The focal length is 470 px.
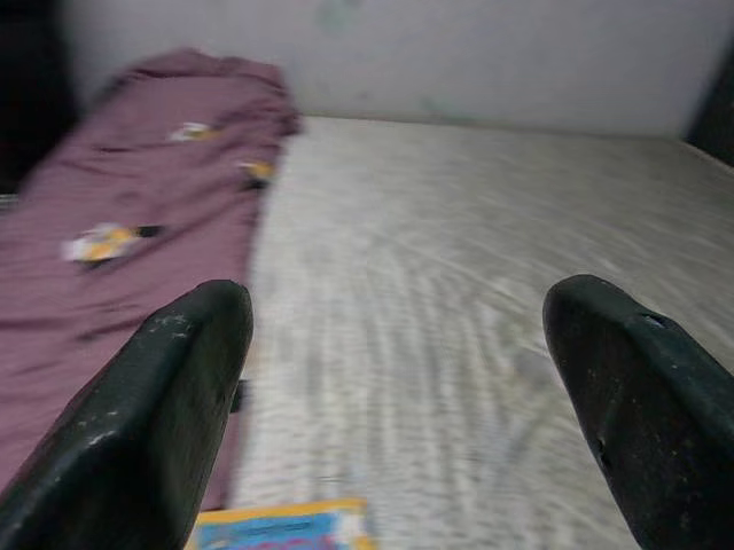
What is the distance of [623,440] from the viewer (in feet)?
0.240

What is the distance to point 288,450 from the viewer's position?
465 mm

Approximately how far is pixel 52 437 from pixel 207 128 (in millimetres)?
1079

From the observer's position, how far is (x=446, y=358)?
0.586m

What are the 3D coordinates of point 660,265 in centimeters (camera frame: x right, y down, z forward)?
(51.3, -1.6, 81.9)

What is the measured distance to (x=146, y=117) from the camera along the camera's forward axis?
100.4cm

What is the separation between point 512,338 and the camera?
627mm

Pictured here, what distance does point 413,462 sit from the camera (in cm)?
46.6

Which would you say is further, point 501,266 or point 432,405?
point 501,266

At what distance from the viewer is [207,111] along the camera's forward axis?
1057 mm

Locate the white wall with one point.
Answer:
[459,59]

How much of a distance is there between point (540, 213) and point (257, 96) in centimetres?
70.8

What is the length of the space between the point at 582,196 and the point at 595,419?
41.24 inches

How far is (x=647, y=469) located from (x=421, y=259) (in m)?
0.697

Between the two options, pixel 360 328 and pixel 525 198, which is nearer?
pixel 360 328

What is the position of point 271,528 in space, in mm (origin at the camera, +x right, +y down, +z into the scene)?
(-84, 216, 394)

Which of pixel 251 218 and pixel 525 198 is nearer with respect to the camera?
pixel 251 218

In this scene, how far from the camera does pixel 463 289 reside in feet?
2.314
